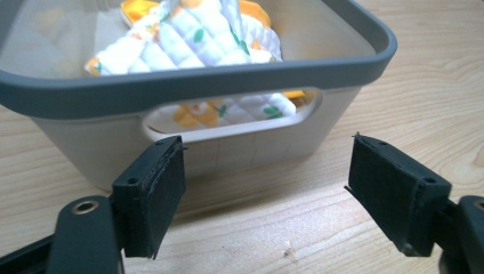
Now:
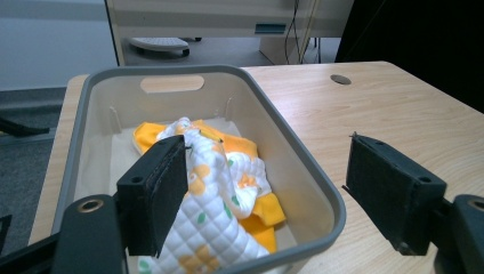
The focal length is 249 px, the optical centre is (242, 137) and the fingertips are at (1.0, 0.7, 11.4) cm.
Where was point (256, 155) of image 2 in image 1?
[269, 27]
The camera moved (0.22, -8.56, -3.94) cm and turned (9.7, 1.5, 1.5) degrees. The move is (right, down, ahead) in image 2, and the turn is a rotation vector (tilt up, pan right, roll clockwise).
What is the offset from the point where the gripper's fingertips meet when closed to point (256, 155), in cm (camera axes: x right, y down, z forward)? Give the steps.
Same point in image 1: (269, 27)
Lens distortion: small
Without the rotation = (269, 27) rotated by (-9.7, -1.5, -1.5) degrees = (259, 74)
Shift in y = 74 − 155 = -81 px
Pixels from centre = 74 − 137 = -63 px
Depth = (focal length × move down − pixels from centre × move ahead) ÷ shift = (249 × (-8.56) − (-63) × (-3.94)) ÷ (-81) = (-2131.44 − 248.22) ÷ (-81) = -2379.66 ÷ (-81) = 29.4 cm
Right of the camera = (x − centre x) × depth ÷ focal length = (256 − 242) × 29.4 ÷ 249 = 1.7 cm
Down from the camera = (y − centre y) × depth ÷ focal length = (155 − 137) × 29.4 ÷ 249 = 2.1 cm
From the fingertips = (right, down, depth) − fingertips = (1.7, 2.1, 29.4) − (1.0, 0.7, 11.4) = (0.7, 1.4, 18.0) cm
If I closed now, would that point be between the fingertips? no
